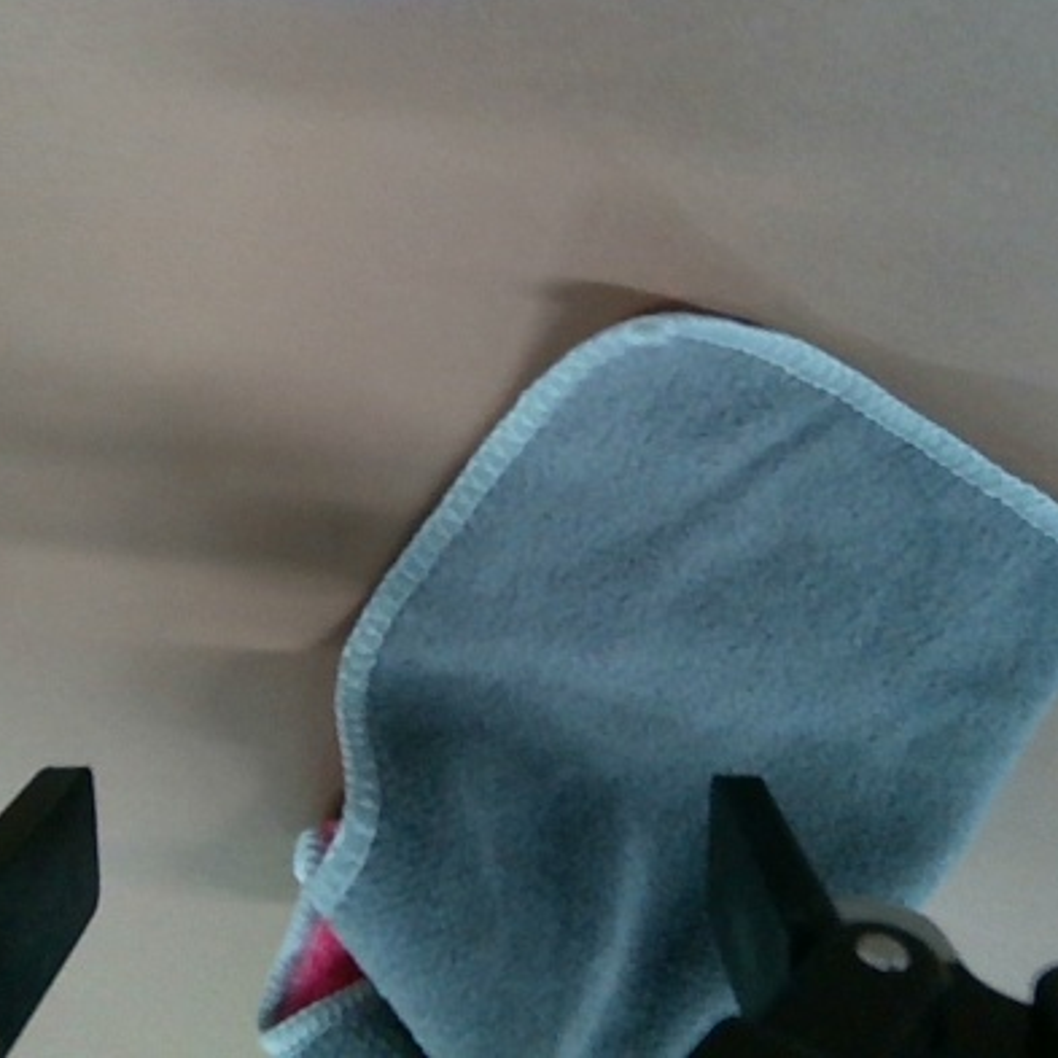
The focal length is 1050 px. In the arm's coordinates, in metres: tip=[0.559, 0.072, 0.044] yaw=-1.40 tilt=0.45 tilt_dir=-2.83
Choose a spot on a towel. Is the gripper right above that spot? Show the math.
Towel: pixel (709, 561)
Where the gripper would land: (405, 598)
Offset right in the picture ≈ 0.060 m
Offset up in the picture ≈ 0.005 m
Picture right, in the arm's axes = (cos(yaw), sin(yaw)) = (cos(-1.40), sin(-1.40)) = (0.170, -0.985)
Picture up, in the arm's axes = (-sin(yaw), cos(yaw)) = (0.985, 0.170)
Move = offset right · picture right + offset up · picture up = 0.060 · (0.170, -0.985) + 0.005 · (0.985, 0.170) = (0.015, -0.058) m
Target = tip + move = (0.559, 0.072) + (0.015, -0.058) = (0.574, 0.014) m
Distance to move = √(0.015² + (-0.058)²) = 0.060 m
Lined up (within 0.02 m)? 0.060 ≥ 0.02, so no
